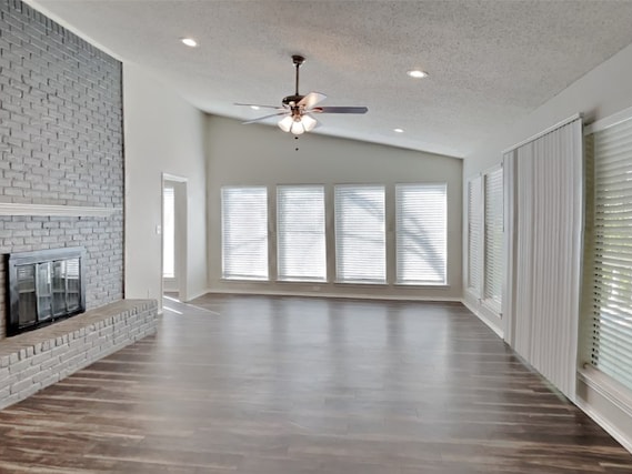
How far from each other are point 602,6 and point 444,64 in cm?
132

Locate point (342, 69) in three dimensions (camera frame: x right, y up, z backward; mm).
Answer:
(253, 1590, -4038)

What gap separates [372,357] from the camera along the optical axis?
449 cm

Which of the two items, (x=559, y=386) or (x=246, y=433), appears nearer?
(x=246, y=433)

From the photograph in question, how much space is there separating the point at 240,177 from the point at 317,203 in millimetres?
1599

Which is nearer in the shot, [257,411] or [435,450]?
[435,450]

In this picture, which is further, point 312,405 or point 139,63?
point 139,63

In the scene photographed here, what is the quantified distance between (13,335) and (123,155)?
8.79 ft

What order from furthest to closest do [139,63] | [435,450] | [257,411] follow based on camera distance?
[139,63]
[257,411]
[435,450]

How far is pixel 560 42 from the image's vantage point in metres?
2.73

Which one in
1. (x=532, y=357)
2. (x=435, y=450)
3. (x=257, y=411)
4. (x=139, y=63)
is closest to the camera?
(x=435, y=450)

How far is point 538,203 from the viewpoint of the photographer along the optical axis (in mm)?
3908

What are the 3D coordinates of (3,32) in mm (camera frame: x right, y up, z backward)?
(-2835, 1856, -3882)

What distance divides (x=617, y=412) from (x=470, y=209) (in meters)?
4.61

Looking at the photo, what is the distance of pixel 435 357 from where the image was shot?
4487mm

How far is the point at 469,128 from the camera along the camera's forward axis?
17.7 ft

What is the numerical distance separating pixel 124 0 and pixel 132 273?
3530 millimetres

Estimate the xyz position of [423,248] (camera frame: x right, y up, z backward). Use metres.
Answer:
(1.96, -0.20, -7.76)

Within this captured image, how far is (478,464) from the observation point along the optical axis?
2547mm

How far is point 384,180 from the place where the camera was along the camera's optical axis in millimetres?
7804

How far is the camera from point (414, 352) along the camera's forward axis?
15.3ft

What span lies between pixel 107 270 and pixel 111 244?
0.33m

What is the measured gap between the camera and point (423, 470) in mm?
2498
